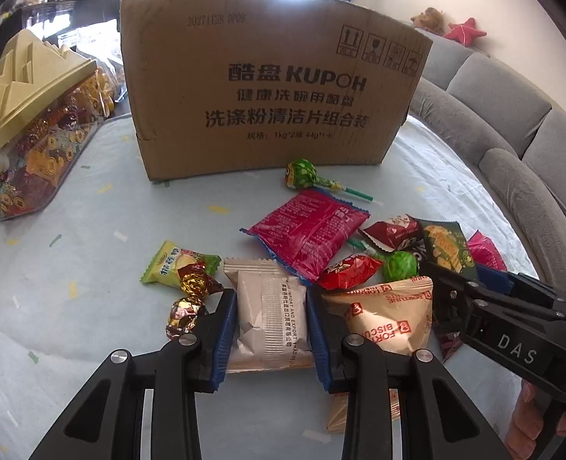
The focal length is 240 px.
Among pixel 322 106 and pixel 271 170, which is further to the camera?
pixel 271 170

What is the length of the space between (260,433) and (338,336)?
0.07m

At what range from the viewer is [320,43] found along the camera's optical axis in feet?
0.38

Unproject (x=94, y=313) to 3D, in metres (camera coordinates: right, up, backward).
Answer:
(-0.112, -0.050, -0.101)

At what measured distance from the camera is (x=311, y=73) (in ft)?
0.44

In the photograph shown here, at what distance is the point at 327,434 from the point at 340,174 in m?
0.20

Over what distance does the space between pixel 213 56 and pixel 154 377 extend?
16.0cm

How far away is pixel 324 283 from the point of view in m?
0.12

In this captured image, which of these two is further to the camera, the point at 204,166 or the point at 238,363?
the point at 204,166

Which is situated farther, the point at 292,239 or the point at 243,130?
the point at 243,130

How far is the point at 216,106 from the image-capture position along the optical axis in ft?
0.45

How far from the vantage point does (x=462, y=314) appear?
100 millimetres

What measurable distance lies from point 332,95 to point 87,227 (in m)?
0.21

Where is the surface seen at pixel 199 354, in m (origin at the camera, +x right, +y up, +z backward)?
(-0.028, -0.042, -0.069)

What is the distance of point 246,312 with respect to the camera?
97 millimetres

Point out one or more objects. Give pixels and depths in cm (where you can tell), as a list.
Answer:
- tan Fortune biscuit packet (385, 317): 9.4 cm
- clear candy tub (32, 148)
- green lollipop (304, 175): 17.7 cm
- brown KUPOH cardboard box (270, 78): 13.2 cm
- yellow-green candy packet (176, 263): 11.8 cm
- beige biscuit packet (270, 317): 9.6 cm

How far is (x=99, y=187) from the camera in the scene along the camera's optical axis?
6.42 inches

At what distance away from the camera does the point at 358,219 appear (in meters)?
0.15
